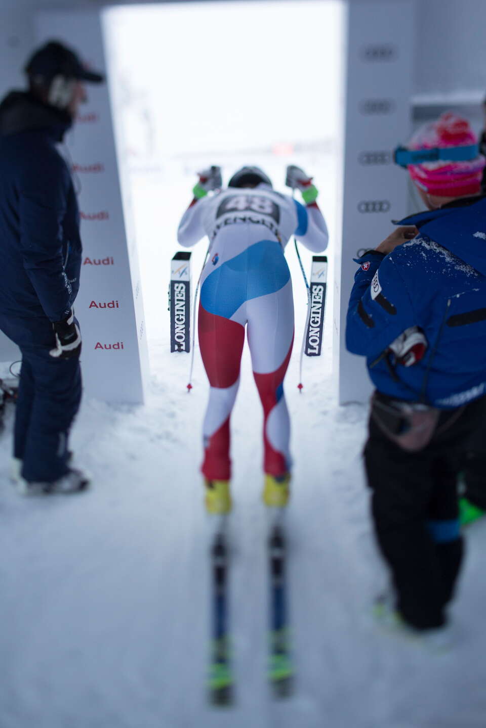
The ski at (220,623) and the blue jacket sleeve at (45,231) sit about one hundred fifty-one centimetres from each other.
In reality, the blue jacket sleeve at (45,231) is fifteen centimetres wide.
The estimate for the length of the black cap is twenty-five centimetres.
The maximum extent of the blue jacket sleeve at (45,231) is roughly sixty centimetres.
